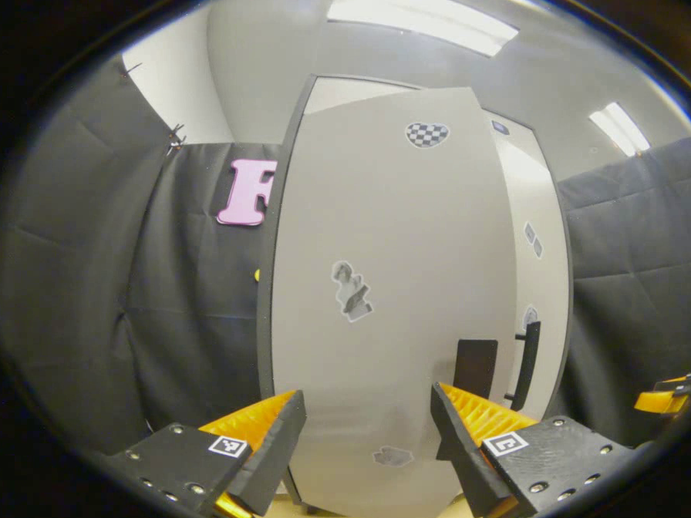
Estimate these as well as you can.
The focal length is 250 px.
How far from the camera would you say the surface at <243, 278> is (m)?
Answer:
0.834 metres
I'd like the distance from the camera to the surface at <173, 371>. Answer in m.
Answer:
0.648 metres
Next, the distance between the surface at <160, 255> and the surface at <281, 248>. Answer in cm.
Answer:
77.9 centimetres
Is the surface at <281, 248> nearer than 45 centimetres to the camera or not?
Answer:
yes
